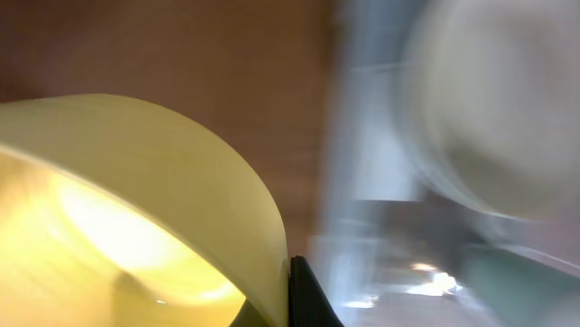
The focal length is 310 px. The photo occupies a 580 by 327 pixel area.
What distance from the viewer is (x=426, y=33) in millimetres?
285

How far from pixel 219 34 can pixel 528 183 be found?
0.303 metres

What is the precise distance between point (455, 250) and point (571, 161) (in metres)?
0.134

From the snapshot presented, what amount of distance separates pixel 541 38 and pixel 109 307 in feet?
1.273

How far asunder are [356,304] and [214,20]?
314mm

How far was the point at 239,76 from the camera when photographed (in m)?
0.274

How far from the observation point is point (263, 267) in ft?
0.233

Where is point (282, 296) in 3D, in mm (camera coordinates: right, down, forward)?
(-2, 31, 70)

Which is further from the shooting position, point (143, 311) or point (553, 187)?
point (553, 187)

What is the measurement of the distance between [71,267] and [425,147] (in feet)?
0.914

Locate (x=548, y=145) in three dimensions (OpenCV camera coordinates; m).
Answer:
(0.241, -0.017, 0.283)

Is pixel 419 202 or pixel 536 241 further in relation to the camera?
pixel 536 241

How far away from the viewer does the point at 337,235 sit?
0.311m

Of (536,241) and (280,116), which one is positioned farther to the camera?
(536,241)

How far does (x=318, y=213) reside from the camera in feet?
1.000

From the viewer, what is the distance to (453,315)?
34.4cm

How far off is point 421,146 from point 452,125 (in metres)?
0.034

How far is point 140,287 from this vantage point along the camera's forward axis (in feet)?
0.465

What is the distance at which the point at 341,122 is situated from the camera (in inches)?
11.50

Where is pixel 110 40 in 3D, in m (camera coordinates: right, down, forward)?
(-0.152, -0.104, 0.257)

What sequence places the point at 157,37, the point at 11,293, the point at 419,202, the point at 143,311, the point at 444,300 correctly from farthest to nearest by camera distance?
1. the point at 444,300
2. the point at 419,202
3. the point at 157,37
4. the point at 143,311
5. the point at 11,293

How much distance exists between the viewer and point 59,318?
0.124m

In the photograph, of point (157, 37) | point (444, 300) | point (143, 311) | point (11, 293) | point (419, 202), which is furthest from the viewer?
point (444, 300)
